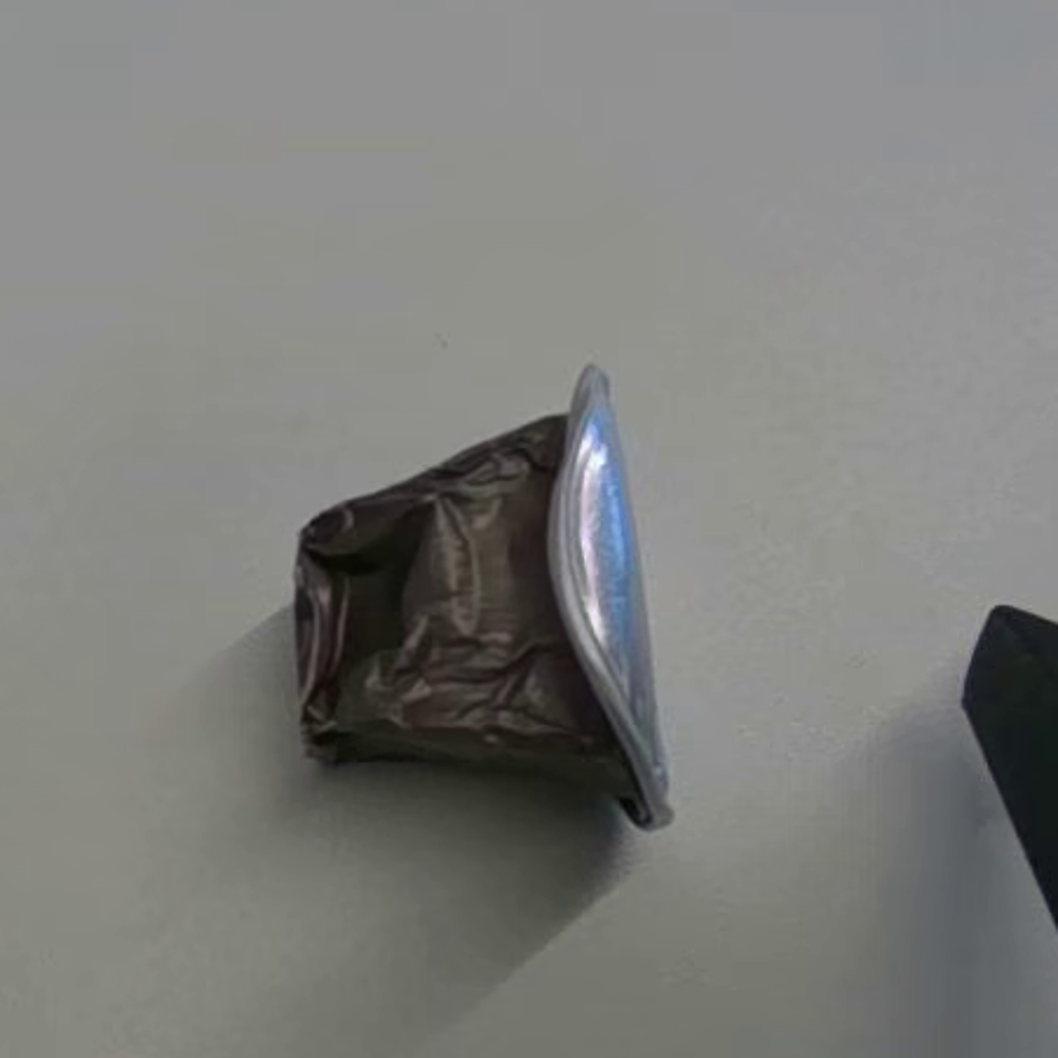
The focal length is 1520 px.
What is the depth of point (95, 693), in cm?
12.8
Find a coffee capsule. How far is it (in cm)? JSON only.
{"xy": [482, 611], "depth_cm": 11.4}
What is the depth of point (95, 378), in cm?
13.7
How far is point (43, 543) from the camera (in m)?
0.132
